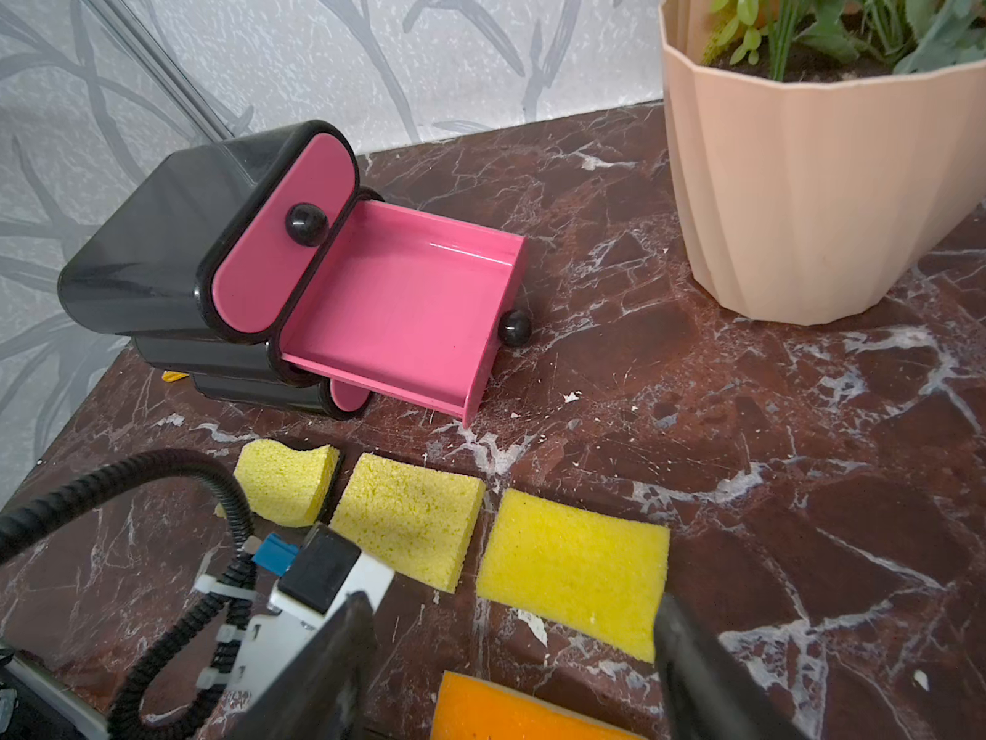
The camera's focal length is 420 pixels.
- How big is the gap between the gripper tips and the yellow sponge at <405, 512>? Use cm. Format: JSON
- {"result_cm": 25.2}
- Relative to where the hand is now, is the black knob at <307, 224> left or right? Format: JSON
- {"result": "left"}
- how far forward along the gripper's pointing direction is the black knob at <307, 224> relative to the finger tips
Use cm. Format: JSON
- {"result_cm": 26.1}
